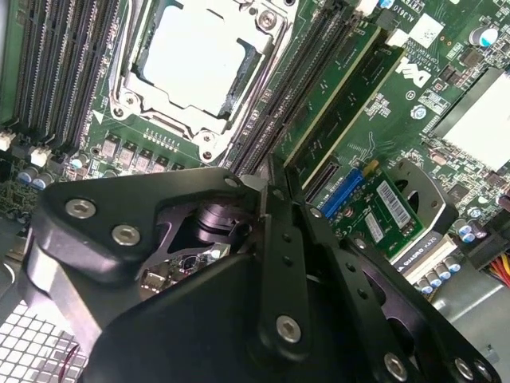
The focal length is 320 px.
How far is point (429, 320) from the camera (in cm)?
9.5
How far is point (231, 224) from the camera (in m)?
0.12
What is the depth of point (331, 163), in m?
0.19
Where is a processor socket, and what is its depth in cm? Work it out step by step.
Position in the image: (202, 59)
Edges: (137, 25), (263, 88)
Size in the image = sqrt((263 - 137)^2 + (88 - 25)^2) = 141 px
True size: about 6.9 cm
Distance from the camera = focal length * true size / size in the image = 320 * 6.9 / 141 = 15.7 cm
